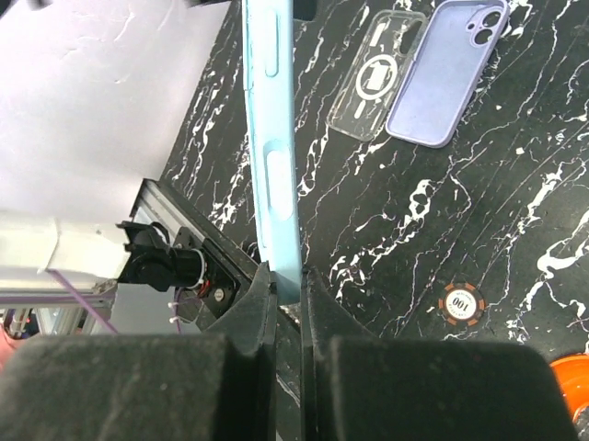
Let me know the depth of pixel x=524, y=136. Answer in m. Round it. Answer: 0.32 m
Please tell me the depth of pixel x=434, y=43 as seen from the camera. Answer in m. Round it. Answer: 0.39 m
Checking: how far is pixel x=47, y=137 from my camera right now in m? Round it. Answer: 0.64 m
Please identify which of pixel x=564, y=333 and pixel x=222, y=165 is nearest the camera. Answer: pixel x=564, y=333
